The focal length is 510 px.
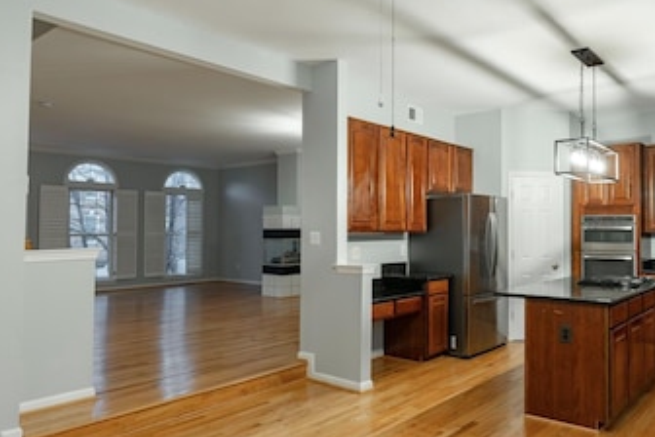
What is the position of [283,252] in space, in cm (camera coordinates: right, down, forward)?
(-69, 64, 985)

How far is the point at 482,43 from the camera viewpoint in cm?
387

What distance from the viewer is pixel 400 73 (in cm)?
476

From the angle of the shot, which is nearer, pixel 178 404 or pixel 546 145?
pixel 178 404

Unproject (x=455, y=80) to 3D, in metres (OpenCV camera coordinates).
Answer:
(1.27, -1.34, 4.83)

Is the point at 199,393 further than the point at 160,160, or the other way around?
the point at 160,160

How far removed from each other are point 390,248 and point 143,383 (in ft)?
8.47

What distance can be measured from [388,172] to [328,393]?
2164mm

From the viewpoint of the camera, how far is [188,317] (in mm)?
7693

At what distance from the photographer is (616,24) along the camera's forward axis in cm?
328

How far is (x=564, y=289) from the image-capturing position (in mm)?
3631

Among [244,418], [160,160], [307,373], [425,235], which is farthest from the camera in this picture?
[160,160]

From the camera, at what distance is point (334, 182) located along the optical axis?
457 cm

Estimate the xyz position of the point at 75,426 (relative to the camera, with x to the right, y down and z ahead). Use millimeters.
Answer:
(-1462, 1270, 3508)

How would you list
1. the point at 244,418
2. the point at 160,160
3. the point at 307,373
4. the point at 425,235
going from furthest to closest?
the point at 160,160
the point at 425,235
the point at 307,373
the point at 244,418

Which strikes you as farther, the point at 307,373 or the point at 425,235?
the point at 425,235

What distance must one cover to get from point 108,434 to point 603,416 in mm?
3174

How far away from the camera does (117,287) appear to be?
1123 centimetres

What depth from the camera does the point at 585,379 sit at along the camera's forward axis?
308 cm

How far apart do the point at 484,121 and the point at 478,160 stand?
0.48 meters

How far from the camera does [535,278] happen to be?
574 centimetres

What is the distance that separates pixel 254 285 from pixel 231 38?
7.90 m

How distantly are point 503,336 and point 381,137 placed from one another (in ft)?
8.82
